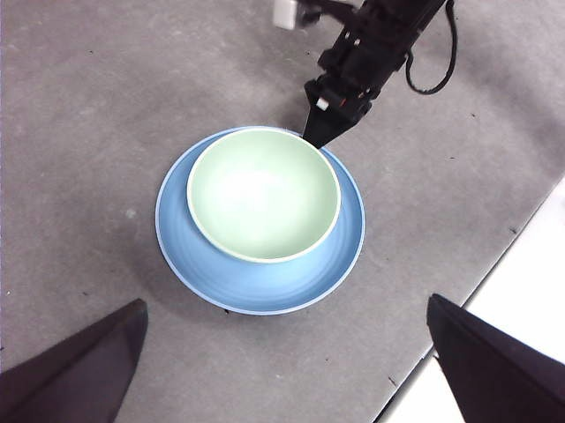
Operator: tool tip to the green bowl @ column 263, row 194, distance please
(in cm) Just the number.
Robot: 29.0
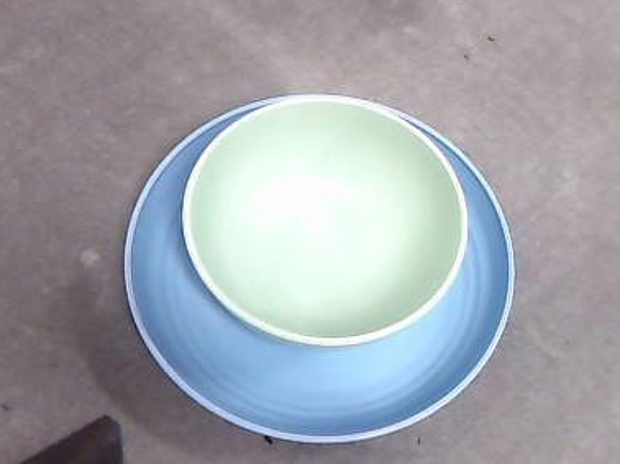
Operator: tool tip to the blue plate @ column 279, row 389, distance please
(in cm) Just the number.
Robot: 25.1
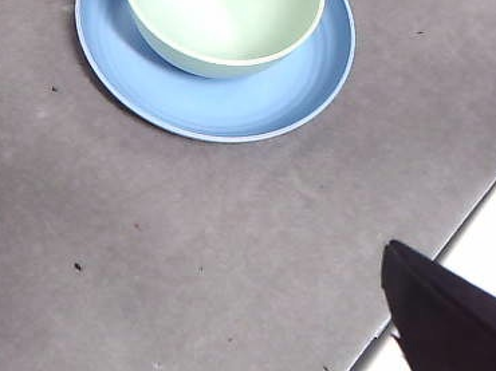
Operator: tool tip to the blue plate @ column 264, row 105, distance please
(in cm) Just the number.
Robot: 31.2
